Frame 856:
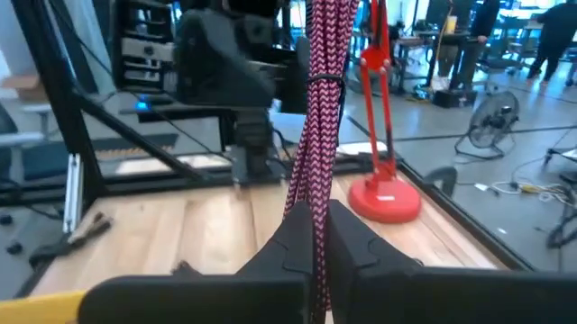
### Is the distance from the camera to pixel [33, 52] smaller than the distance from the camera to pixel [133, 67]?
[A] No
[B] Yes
A

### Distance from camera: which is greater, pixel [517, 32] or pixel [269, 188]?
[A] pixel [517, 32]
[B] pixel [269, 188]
A

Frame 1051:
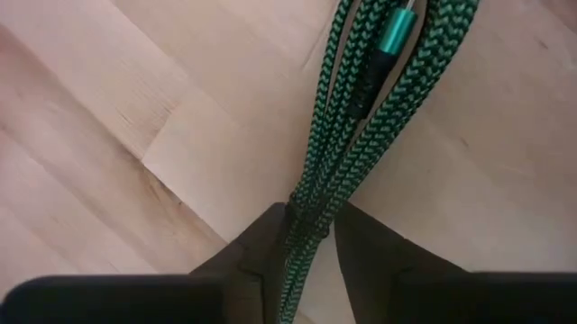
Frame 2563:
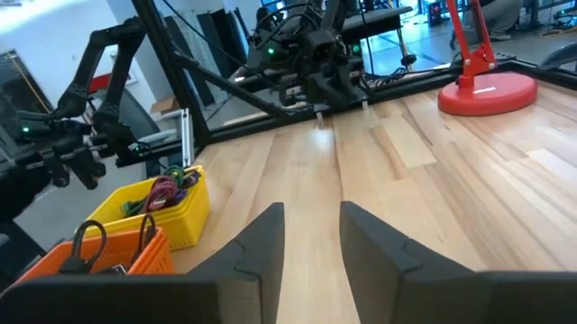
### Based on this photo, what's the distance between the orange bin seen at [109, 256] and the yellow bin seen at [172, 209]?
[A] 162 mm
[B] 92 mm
B

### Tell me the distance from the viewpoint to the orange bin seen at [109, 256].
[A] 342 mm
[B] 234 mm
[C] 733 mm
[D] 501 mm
A

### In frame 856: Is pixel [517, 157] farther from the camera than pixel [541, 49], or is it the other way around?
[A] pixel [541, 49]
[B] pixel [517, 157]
A

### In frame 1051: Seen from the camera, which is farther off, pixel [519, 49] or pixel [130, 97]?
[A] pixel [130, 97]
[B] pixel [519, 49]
A

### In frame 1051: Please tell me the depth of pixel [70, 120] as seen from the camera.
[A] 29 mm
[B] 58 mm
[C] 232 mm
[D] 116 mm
D

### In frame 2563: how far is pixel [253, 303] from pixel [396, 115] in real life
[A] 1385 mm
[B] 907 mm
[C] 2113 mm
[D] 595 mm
D

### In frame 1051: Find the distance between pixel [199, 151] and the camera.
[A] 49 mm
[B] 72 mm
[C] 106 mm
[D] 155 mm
C

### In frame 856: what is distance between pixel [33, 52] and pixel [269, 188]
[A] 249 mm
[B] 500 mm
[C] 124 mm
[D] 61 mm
B

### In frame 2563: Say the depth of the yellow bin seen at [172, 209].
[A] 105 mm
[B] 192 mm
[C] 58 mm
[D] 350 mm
D

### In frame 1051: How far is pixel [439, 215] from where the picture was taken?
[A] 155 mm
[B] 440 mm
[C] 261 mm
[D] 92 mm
D

